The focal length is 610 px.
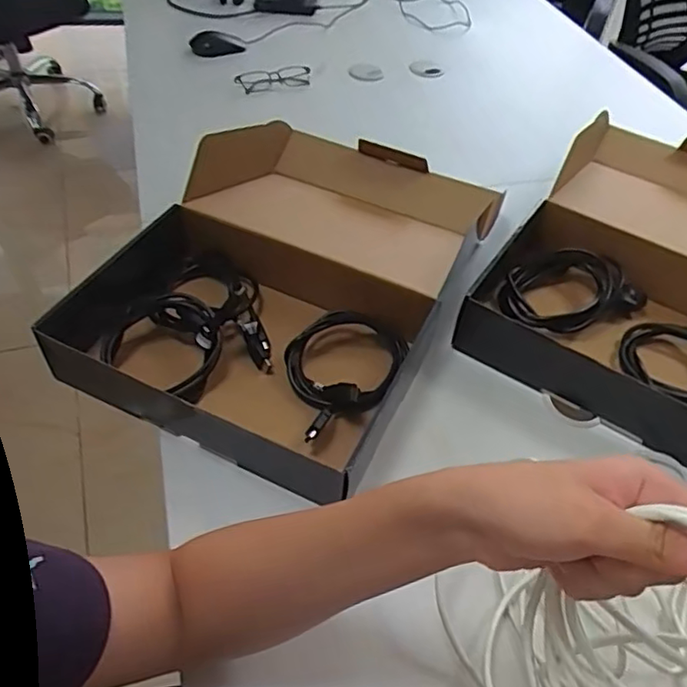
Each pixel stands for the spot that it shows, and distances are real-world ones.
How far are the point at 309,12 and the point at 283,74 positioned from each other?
1.128 ft

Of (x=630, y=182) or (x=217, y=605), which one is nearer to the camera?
(x=217, y=605)

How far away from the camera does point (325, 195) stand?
88.9 cm

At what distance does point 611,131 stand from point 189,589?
0.90 m

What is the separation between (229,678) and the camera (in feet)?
1.53

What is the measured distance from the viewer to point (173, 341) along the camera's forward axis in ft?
2.23

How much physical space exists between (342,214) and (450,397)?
1.095 ft

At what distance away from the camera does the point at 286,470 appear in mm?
583

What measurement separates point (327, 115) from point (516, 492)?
101.6cm

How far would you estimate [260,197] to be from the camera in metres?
0.86

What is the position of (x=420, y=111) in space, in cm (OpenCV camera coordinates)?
(14.4, -43.1, 113.9)

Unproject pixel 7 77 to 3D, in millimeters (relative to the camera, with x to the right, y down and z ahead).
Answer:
(-1294, -1025, 2355)

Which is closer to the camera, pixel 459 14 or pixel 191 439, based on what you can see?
pixel 191 439

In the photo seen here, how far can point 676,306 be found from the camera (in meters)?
0.75

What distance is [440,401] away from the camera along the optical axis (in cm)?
68.3

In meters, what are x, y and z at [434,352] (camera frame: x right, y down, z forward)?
(0.104, 0.010, 0.696)

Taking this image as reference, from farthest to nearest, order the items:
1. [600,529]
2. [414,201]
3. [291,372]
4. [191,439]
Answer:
[414,201] > [291,372] > [191,439] > [600,529]

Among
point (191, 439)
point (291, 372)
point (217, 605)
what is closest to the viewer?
point (217, 605)

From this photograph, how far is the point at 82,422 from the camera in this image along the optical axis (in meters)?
1.46

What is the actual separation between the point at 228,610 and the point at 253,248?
0.43 metres

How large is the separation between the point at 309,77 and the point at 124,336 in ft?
2.22

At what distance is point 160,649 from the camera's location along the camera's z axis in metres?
0.40

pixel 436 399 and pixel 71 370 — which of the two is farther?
pixel 436 399
